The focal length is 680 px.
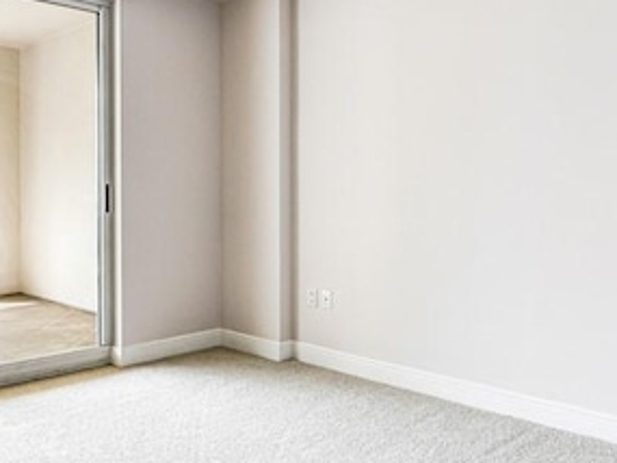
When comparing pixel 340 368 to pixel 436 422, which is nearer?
pixel 436 422

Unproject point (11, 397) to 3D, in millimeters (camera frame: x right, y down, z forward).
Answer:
(-1630, 909, 3591)

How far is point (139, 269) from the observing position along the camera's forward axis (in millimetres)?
4389

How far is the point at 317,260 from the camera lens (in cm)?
447

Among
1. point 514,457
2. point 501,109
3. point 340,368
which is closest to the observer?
point 514,457

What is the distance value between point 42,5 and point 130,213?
1378mm

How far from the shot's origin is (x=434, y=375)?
3879mm

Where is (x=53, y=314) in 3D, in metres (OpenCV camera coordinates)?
(-1.61, 0.52, 4.15)

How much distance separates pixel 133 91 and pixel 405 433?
8.69ft

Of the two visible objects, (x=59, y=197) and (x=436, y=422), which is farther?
(x=59, y=197)

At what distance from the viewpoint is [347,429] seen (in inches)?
129

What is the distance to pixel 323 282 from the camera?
14.5ft

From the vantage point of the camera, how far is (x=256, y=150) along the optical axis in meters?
4.62

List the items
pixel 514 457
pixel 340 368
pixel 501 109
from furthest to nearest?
1. pixel 340 368
2. pixel 501 109
3. pixel 514 457

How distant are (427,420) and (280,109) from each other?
2.15 meters

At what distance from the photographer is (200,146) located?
473 cm

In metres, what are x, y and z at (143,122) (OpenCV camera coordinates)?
(-1.08, -0.71, 4.37)

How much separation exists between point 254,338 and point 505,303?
1.79 meters

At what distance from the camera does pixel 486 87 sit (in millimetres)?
3616

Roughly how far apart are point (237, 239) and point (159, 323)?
2.64ft

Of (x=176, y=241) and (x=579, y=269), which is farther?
(x=176, y=241)

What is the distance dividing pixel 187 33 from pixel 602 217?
286 centimetres

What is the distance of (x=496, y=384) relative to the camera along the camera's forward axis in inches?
143
